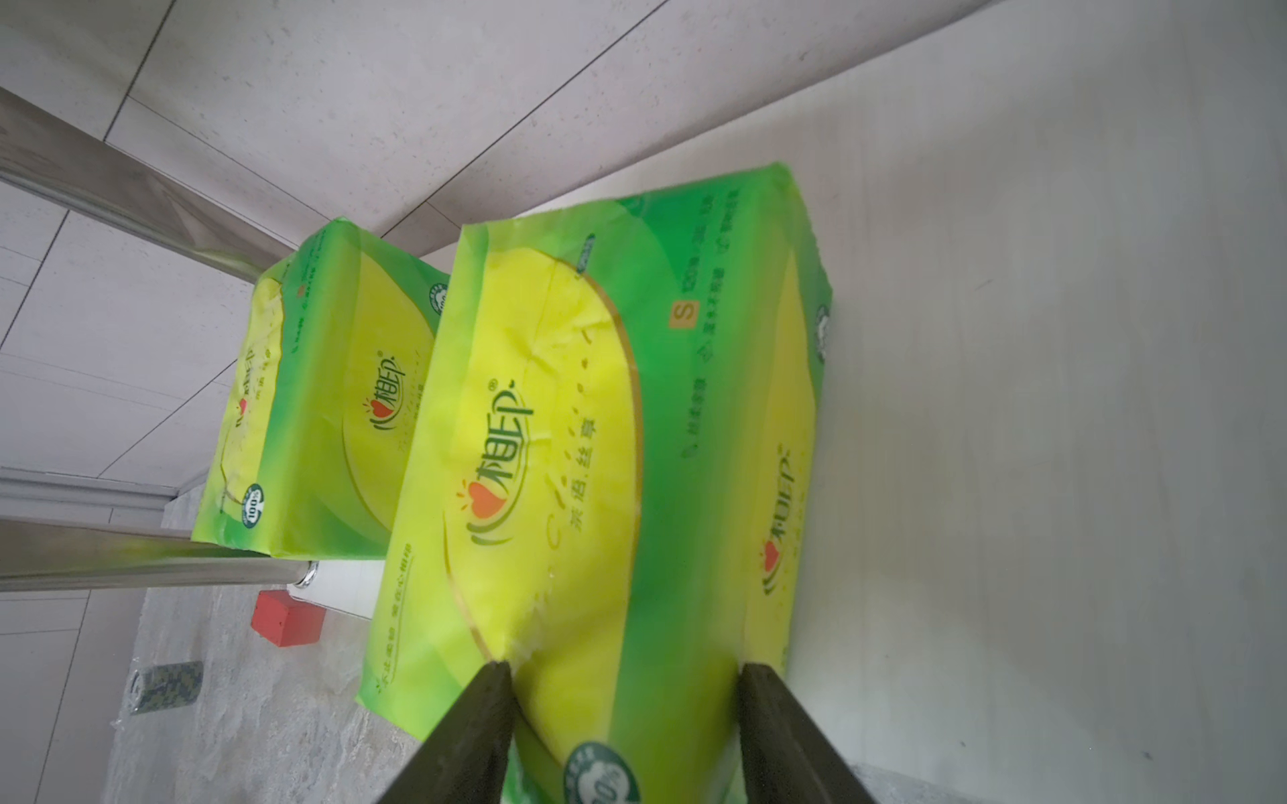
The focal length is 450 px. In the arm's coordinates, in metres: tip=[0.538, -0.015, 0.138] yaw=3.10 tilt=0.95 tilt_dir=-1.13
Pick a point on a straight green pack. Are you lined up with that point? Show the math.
Straight green pack: pixel (346, 305)
Spot straight below the gripper: (626, 682)
Gap right in the image ≈ -0.135 m
Gap up in the image ≈ 0.124 m
Image right, in the arm's axes = (cos(yaw), sin(yaw)) = (cos(3.10), sin(3.10)) = (-0.999, 0.042)
Image up, in the arm's axes = (-sin(yaw), cos(yaw)) = (-0.042, -0.999)
Move = gap right * image right + gap up * image up = -0.135 * (-0.999, 0.042) + 0.124 * (-0.042, -0.999) = (0.130, -0.130) m
Goal = tip + move = (0.538, -0.015) + (0.130, -0.130) = (0.668, -0.145) m
Length of the move = sqrt(0.130^2 + (-0.130)^2) = 0.184 m
Lined up (within 0.02 m)? 0.184 >= 0.02, so no
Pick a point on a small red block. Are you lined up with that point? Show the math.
Small red block: pixel (288, 621)
Spot straight below the gripper: (626, 682)
Gap right in the image ≈ -0.374 m
Gap up in the image ≈ -0.005 m, ignoring height (the point only appears above the landing spot because of the viewpoint)
Image right, in the arm's axes = (cos(yaw), sin(yaw)) = (cos(3.10), sin(3.10)) = (-0.999, 0.042)
Image up, in the arm's axes = (-sin(yaw), cos(yaw)) = (-0.042, -0.999)
Move = gap right * image right + gap up * image up = -0.374 * (-0.999, 0.042) + (-0.005) * (-0.042, -0.999) = (0.374, -0.011) m
Goal = tip + move = (0.538, -0.015) + (0.374, -0.011) = (0.912, -0.026) m
Length of the move = sqrt(0.374^2 + (-0.011)^2) = 0.374 m
Lined up (within 0.02 m)? 0.374 >= 0.02, so no
